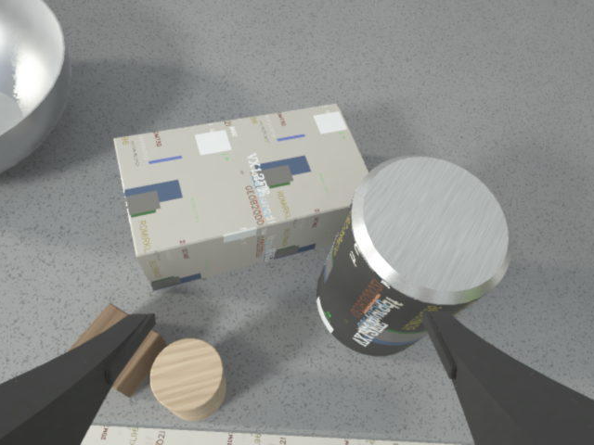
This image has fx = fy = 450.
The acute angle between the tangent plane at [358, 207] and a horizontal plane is 43°.
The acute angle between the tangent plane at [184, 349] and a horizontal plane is 0°.
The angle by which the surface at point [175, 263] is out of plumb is 0°.
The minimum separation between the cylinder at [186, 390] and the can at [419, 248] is 64 millimetres.
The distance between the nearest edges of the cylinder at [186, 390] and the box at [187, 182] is 47 millimetres.
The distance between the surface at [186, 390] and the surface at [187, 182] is 109 millimetres.
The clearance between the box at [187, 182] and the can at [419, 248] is 7 millimetres.
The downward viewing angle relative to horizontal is 61°.
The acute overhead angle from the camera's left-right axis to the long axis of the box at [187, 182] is 18°.
